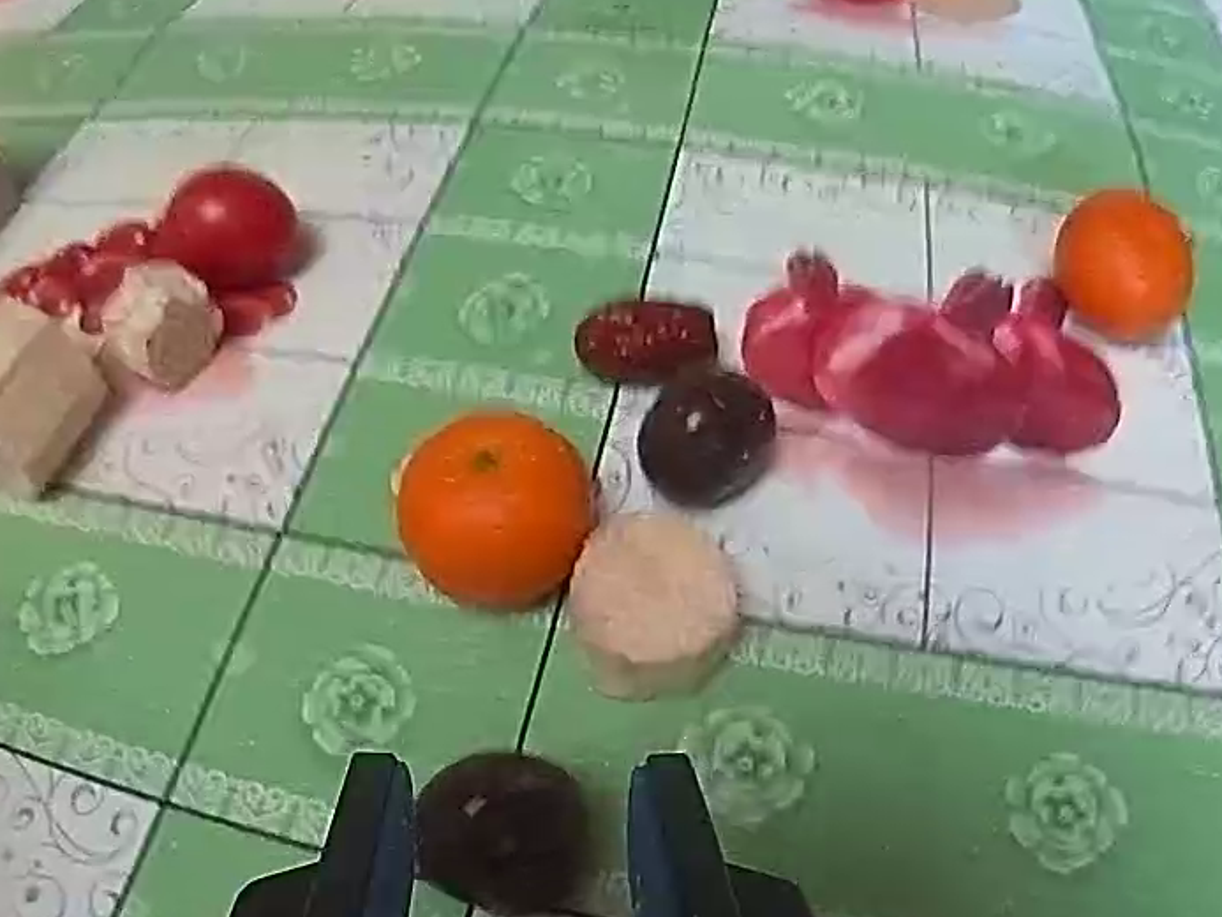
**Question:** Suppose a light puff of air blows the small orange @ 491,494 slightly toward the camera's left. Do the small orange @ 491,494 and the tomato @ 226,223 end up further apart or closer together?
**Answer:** Closer together

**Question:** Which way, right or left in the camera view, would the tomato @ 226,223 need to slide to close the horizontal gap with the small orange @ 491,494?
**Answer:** Right

